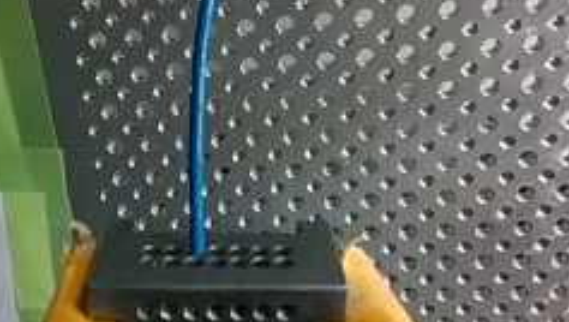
From this vantage point, how far off is the surface at [253, 18] in mm?
Answer: 372 mm
Please report the distance between the lens and the perforated table at [471, 106]. I need it in mm.
Answer: 390 mm
Is distance camera to the surface at [423, 22] smaller than 300 mm?
Answer: no
Which sits in front relative to the camera, the surface at [356, 6] or the surface at [514, 296]?
Answer: the surface at [356, 6]
How far is it from the perforated table at [471, 106] over to the surface at [356, 6] in mm?
Answer: 81 mm
